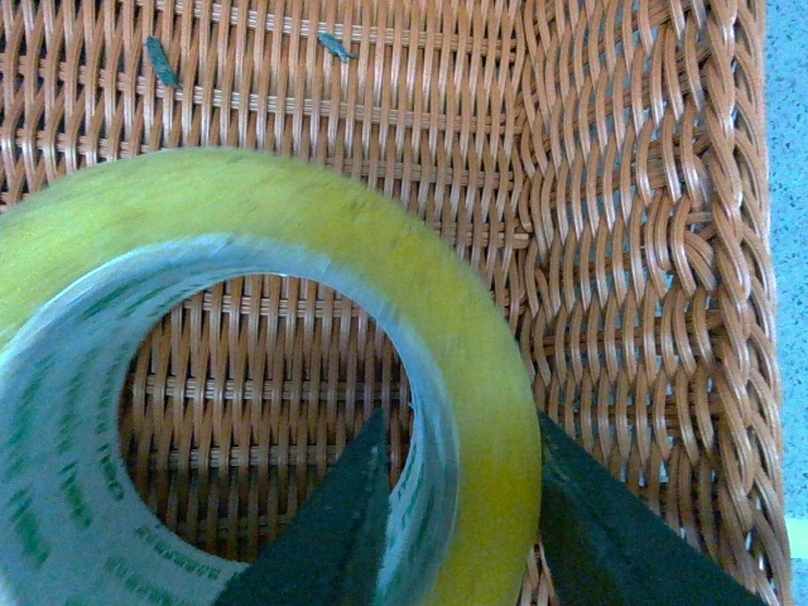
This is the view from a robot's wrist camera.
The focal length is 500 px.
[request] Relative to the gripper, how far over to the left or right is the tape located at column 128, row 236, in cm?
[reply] Left by 5.0 cm.
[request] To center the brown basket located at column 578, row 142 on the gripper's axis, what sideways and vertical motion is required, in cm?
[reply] Right by 4.0 cm and up by 4.0 cm.
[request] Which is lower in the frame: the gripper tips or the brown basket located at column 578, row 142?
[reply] The gripper tips.
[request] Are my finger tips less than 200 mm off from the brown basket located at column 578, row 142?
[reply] Yes.
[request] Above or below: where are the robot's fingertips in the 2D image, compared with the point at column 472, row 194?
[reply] Below.
